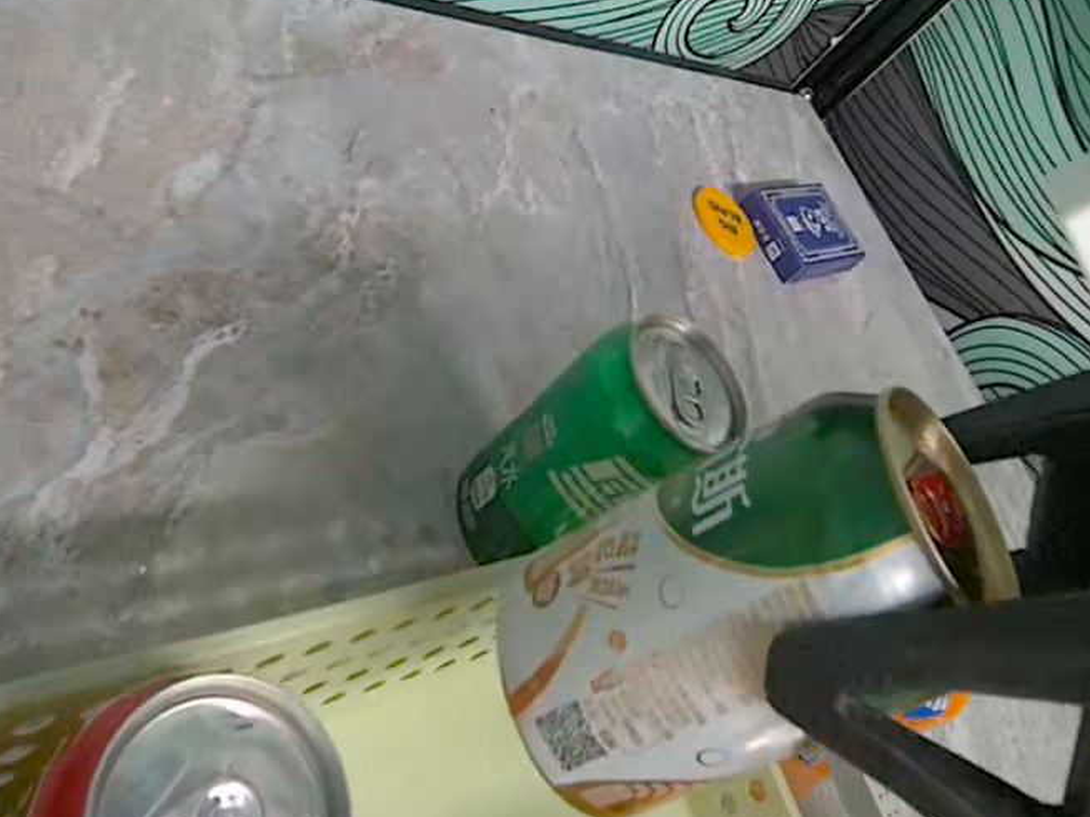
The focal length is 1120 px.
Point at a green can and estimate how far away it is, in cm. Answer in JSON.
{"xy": [638, 411], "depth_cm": 38.8}
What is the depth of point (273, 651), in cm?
29.3
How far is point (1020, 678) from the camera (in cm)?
20.9
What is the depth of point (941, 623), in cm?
22.1
